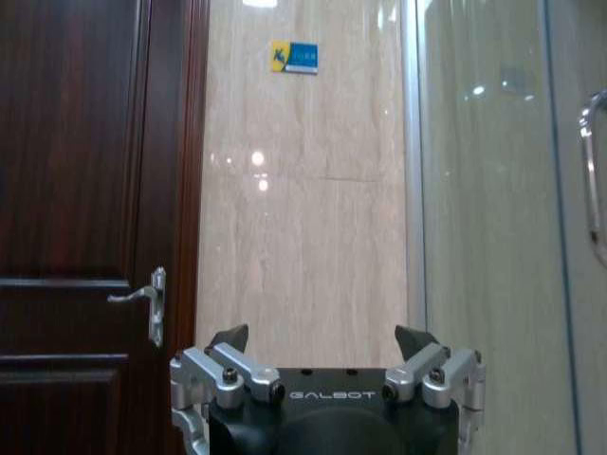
Prompt: Estimate depth: point column 145, row 149. Tell me briefly.
Response: 80.8 centimeters or so.

Prompt: How far is point column 314, row 29 from me, looking through this camera? Tell me briefly.
Response: The depth is 79.9 centimeters.

Prompt: Any idea how far point column 145, row 149 is from point column 314, row 29? Tell me briefly.
Response: Best guess: 49.7 centimeters.

Prompt: the depth at point column 359, row 398? Tell me briefly.
Response: Maybe 12.8 centimeters.

Prompt: Can you tell how far point column 360, row 269 is from the camera? Tell me briefly.
Response: About 74.9 centimeters from the camera.

Prompt: Estimate the camera's range to point column 228, row 122. Tell me briefly.
Response: The depth is 74.6 centimeters.

Prompt: Estimate the real-world distance between point column 359, row 398 and point column 66, row 172. Tell me briefly.
Response: Close to 93.4 centimeters.

